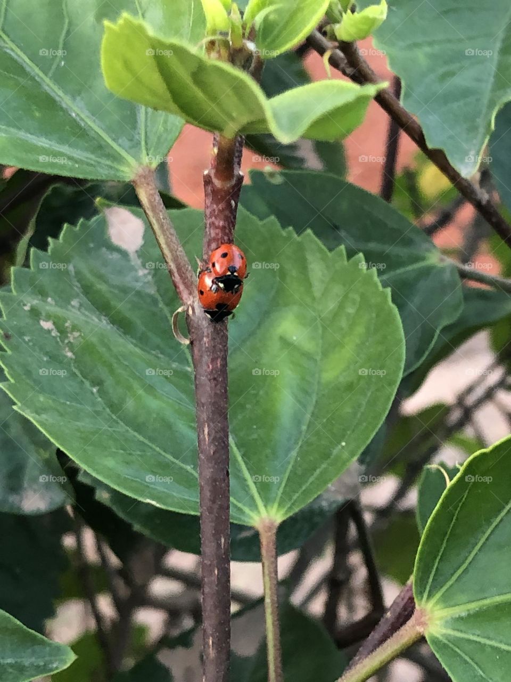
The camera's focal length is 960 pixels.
> How far is the thin twig at (338, 568) to the spot at (391, 357) in millimetres? Answer in JSON.
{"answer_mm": 80}
> How far is the mating ladybug pair at (222, 282) to the spot at (421, 327) in millimetres? Answer in JSON.
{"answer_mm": 67}
> How far is the spot at (263, 327) to the spot at (443, 288) in millimetres? Answer in JSON.
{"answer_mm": 49}
> Distance from camera: which is greater, the mating ladybug pair or the thin twig at (338, 568)? Answer in JSON.
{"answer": "thin twig"}
